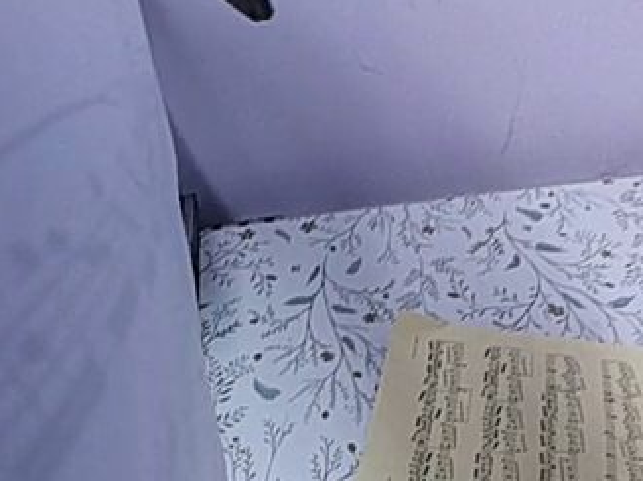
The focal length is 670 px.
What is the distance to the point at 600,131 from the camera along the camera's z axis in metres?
0.785

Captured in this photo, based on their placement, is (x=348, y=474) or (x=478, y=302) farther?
(x=478, y=302)

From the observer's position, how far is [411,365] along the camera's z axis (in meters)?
0.523

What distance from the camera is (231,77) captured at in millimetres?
692

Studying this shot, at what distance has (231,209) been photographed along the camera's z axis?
78.3cm

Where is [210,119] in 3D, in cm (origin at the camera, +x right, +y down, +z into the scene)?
(-11.9, -13.2, 71.6)

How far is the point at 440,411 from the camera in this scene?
1.594ft

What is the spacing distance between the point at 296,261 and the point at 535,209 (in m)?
0.263

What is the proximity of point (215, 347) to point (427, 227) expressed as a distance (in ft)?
0.835

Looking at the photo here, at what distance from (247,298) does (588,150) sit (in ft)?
1.570

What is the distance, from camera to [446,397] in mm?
496

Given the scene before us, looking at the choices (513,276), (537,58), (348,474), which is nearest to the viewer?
(348,474)

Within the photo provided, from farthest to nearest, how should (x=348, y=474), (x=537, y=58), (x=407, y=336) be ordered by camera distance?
(x=537, y=58)
(x=407, y=336)
(x=348, y=474)

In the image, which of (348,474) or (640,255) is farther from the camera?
(640,255)

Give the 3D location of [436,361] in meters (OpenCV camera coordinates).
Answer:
(0.093, 0.095, 0.525)

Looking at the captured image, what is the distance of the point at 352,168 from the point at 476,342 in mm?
299

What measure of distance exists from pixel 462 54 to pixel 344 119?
151 millimetres

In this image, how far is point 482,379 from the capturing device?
19.99 inches

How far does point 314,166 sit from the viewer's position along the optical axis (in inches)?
30.13

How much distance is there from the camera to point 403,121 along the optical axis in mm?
748

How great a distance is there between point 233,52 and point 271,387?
35.3 centimetres

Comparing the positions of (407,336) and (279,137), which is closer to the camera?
(407,336)

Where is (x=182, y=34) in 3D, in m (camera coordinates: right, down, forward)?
(-0.137, -0.213, 0.658)
